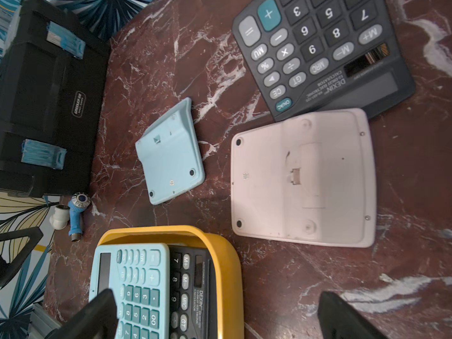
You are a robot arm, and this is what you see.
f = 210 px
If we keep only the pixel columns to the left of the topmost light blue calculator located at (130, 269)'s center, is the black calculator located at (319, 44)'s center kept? No.
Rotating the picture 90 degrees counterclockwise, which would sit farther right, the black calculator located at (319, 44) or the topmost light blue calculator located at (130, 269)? The topmost light blue calculator.
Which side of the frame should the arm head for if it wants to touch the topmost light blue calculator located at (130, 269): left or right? Left.
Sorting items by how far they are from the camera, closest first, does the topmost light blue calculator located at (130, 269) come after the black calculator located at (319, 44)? Yes.
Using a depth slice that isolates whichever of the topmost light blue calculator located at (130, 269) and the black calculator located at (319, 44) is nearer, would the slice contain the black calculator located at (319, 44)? Yes.
